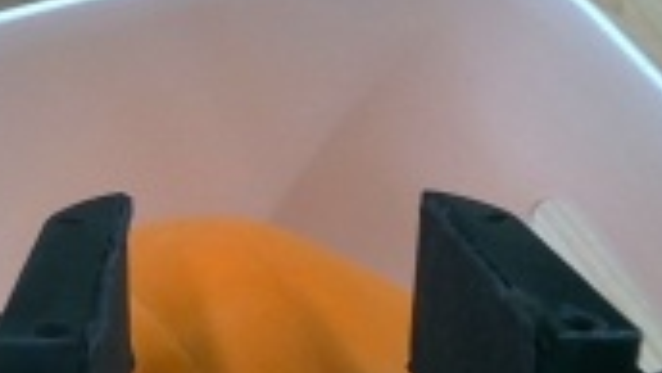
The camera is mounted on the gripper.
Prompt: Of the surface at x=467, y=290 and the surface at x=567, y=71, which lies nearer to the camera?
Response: surface at x=467, y=290

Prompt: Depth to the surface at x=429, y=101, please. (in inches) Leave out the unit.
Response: 7.5

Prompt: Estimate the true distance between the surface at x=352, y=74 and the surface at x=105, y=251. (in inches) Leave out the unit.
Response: 4.3

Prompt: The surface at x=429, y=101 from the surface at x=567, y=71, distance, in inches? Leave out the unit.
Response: 1.3

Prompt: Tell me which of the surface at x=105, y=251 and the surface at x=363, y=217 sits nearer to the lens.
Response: surface at x=105, y=251

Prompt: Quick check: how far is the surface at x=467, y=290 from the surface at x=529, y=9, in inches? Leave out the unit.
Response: 3.5

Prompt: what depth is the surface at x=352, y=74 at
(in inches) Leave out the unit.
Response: 7.4

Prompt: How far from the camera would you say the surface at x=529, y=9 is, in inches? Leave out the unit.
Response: 6.5

